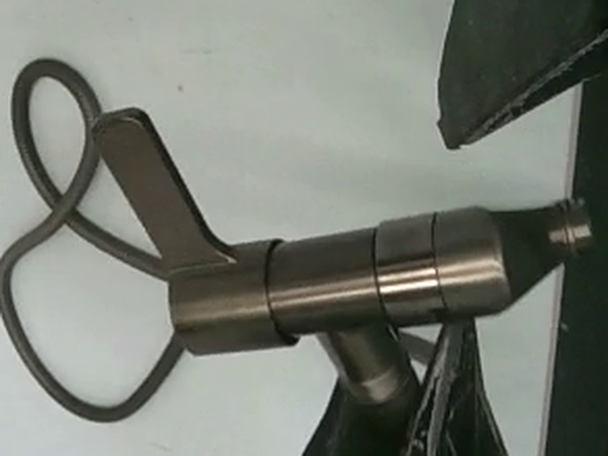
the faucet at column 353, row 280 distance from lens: 20.4cm
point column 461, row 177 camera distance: 46.6cm
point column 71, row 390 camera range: 73.6cm
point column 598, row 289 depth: 45.3cm
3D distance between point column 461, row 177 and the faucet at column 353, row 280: 27.5cm
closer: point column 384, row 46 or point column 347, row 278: Point column 347, row 278
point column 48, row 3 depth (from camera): 56.1cm
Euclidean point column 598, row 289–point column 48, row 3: 40.4cm
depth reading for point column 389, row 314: 20.8cm
